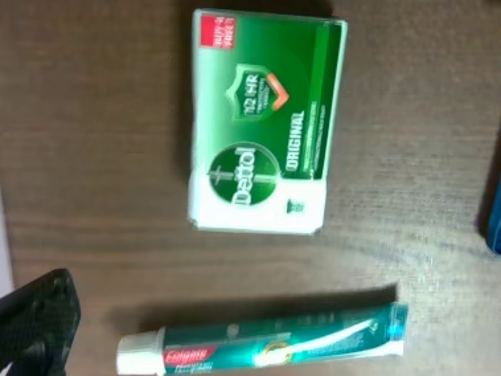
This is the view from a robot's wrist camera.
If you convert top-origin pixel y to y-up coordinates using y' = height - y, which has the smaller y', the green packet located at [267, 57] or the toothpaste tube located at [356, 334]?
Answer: the toothpaste tube
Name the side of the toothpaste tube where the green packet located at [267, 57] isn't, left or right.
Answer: right
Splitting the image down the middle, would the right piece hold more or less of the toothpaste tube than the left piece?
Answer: more
